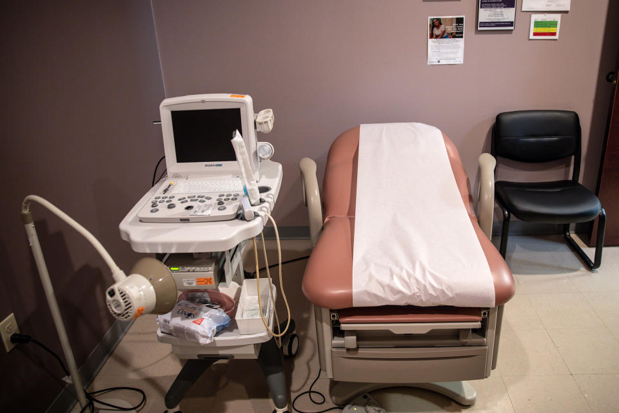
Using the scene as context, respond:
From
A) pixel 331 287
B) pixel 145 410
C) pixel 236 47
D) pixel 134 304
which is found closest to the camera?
pixel 134 304

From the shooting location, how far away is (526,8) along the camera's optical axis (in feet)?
7.54

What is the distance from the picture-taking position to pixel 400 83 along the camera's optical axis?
2469 millimetres

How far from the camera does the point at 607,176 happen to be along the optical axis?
2445 millimetres

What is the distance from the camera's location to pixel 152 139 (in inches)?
94.7

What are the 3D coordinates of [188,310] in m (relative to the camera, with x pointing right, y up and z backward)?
(-0.40, -0.34, -1.51)

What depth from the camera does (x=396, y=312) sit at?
143cm

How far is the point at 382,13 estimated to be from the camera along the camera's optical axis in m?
2.35

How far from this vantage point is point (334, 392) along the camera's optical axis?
169 centimetres

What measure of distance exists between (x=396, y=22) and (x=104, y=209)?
5.59ft

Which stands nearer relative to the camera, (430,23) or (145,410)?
(145,410)

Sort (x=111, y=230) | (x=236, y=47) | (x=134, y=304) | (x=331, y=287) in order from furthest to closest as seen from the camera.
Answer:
(x=236, y=47), (x=111, y=230), (x=331, y=287), (x=134, y=304)

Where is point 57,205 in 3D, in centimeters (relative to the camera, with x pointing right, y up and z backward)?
(-94, 0, -169)

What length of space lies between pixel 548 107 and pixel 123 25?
2.24 meters

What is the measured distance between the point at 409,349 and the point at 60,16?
1.76m

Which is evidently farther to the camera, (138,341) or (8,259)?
(138,341)

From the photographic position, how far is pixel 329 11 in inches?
93.1

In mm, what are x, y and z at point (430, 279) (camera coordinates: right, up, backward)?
(376, -226, -1411)

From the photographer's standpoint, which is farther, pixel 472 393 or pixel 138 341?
pixel 138 341

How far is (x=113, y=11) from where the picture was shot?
2094 mm

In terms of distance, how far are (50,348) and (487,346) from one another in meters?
1.52

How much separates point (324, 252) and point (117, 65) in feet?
4.40

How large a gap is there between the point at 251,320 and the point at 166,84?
1.66m
